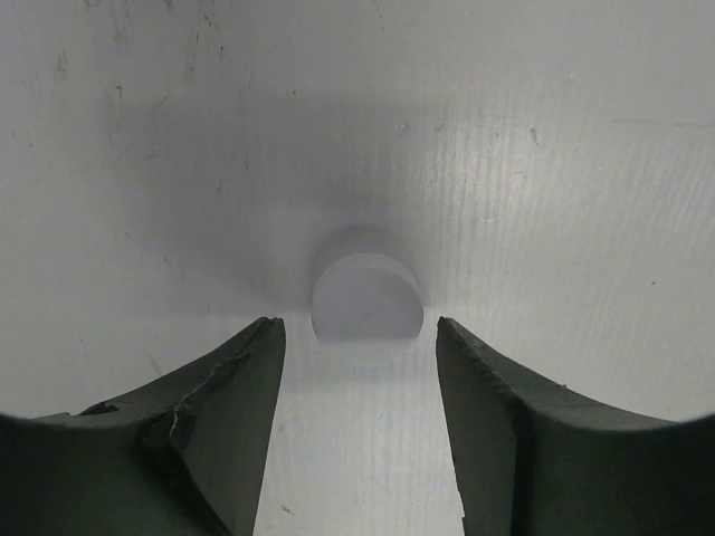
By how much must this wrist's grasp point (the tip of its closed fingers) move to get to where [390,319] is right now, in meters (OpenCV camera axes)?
(0.011, -0.001, 0.005)

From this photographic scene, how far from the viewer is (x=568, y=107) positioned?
13.9 cm

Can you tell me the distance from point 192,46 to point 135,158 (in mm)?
39

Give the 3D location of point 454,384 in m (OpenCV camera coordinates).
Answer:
(0.026, 0.030, 0.117)

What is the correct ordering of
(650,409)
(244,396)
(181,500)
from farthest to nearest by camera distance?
(650,409), (244,396), (181,500)

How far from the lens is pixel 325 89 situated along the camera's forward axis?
5.26 inches

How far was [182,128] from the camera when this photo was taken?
0.446ft

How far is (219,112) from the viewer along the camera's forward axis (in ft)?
0.44

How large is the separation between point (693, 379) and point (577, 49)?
5.68 inches

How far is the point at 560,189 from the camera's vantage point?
14.9cm

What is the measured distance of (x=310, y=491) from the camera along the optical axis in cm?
19.6

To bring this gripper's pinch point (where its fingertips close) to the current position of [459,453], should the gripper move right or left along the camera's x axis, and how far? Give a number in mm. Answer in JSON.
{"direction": "right", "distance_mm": 26}

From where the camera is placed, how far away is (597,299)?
0.543 ft

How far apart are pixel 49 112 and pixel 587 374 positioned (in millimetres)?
214

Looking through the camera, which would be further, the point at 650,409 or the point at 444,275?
the point at 650,409

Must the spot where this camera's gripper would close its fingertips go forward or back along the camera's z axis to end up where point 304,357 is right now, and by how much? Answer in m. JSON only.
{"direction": "forward", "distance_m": 0.020}

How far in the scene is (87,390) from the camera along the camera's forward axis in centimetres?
17.1

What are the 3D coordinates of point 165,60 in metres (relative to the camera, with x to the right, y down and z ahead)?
(-0.057, -0.063, 0.129)

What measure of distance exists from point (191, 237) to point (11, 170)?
2.31 inches

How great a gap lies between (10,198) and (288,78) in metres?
0.10

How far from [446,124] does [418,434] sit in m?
0.13

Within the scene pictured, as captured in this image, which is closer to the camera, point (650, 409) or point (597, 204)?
point (597, 204)

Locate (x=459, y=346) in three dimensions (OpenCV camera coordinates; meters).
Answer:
(0.026, 0.019, 0.113)

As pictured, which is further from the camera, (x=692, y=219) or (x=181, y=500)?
(x=692, y=219)

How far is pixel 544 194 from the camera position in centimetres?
14.9

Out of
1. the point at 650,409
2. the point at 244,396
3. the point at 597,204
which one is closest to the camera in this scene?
the point at 244,396

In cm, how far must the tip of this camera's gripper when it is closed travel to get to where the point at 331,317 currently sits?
1.0
